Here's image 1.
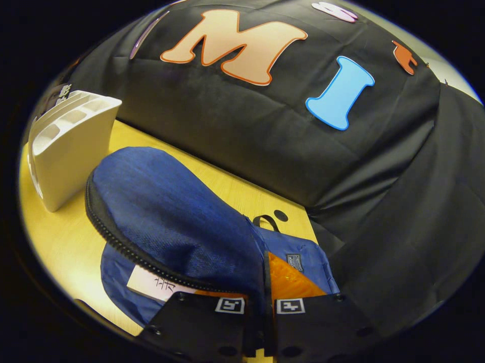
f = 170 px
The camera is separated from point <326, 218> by 62.5 cm.
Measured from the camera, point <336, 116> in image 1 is 40.1 cm away.
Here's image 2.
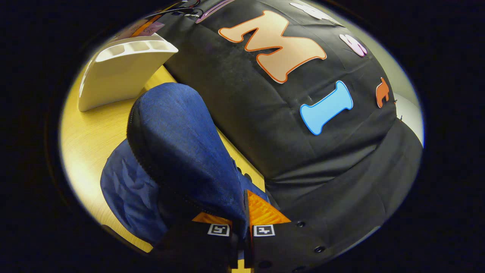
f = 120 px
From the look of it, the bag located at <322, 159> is 52.1 cm from the camera.
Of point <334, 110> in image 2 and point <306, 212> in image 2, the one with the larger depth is point <306, 212> in image 2.
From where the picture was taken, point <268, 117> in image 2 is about 47.3 cm away.
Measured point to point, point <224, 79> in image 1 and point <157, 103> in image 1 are 25.3 cm apart.
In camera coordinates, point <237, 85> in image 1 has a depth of 39.5 cm.
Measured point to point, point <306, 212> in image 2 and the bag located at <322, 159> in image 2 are 39.5 cm apart.
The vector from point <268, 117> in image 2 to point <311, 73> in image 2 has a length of 28.5 cm.
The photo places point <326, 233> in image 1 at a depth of 65.4 cm.
